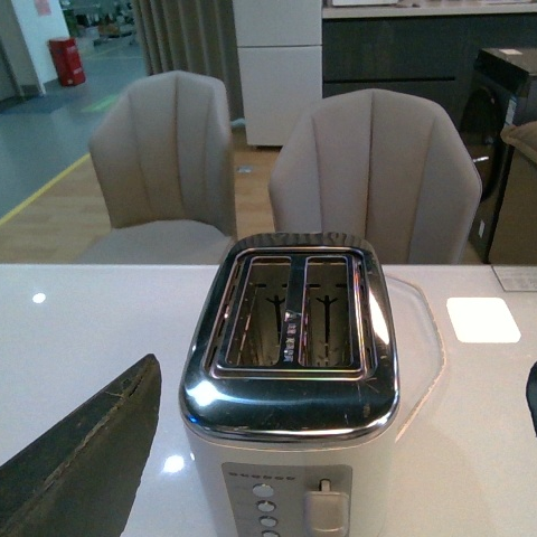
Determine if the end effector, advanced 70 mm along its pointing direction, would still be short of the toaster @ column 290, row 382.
Yes
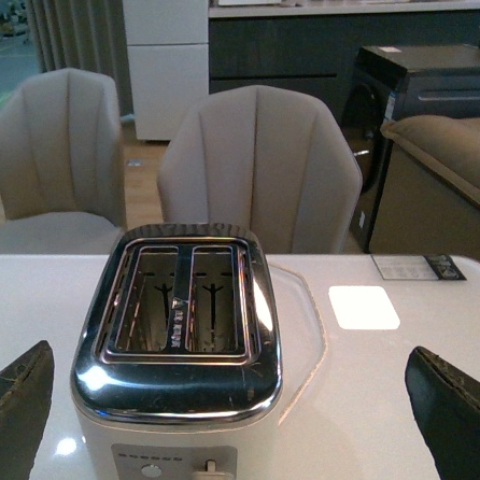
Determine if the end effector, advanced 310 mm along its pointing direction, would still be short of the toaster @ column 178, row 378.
No
